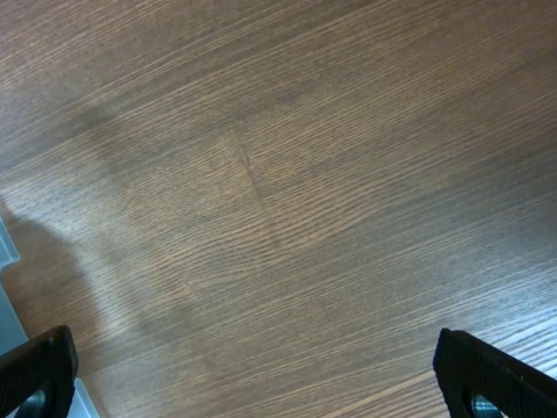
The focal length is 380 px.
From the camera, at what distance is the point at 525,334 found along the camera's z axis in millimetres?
276

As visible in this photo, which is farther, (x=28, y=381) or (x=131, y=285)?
(x=131, y=285)

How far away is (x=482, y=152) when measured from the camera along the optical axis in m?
0.276

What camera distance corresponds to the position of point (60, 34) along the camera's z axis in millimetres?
281

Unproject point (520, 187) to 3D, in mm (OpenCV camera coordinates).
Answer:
(174, -15, 275)

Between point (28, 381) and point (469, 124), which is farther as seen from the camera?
point (469, 124)

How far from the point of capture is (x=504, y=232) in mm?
276

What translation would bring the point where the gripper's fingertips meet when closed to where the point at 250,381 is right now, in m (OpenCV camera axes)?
(-0.018, 0.095, 0.187)

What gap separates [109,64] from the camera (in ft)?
0.921

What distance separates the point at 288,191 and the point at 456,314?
0.497 feet

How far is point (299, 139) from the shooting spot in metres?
0.278

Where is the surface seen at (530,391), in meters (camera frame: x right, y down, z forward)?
(0.043, 0.031, 0.066)

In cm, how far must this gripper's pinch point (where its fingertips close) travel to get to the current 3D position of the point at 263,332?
19.5

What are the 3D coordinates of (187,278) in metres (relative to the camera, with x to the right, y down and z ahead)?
(-0.069, 0.052, 0.282)

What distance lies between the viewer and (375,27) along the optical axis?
0.276m

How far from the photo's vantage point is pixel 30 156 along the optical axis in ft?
0.929

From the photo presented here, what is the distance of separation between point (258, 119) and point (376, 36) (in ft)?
0.345

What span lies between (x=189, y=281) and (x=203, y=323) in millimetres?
33

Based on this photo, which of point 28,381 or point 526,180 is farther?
point 526,180

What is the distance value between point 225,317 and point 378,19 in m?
0.248

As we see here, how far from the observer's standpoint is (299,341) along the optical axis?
28.0cm

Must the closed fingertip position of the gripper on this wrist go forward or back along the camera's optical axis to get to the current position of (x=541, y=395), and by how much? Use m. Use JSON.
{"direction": "back", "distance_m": 0.031}

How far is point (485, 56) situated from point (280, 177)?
0.172 metres

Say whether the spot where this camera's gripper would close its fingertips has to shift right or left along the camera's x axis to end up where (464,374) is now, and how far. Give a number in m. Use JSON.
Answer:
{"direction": "right", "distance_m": 0.045}

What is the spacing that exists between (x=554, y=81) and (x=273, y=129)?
20.4 centimetres
